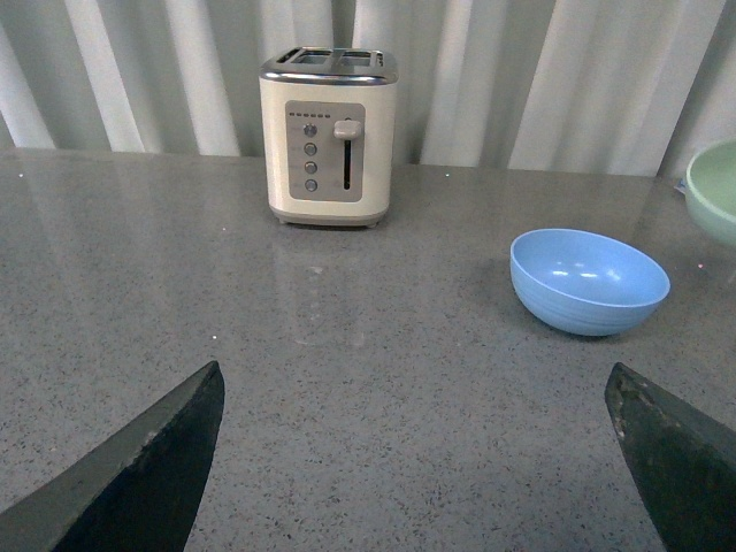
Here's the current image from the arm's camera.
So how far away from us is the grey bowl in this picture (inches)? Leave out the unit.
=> No grey bowl in this image
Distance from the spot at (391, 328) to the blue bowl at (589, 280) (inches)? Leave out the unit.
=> 8.2
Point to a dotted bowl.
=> Not found
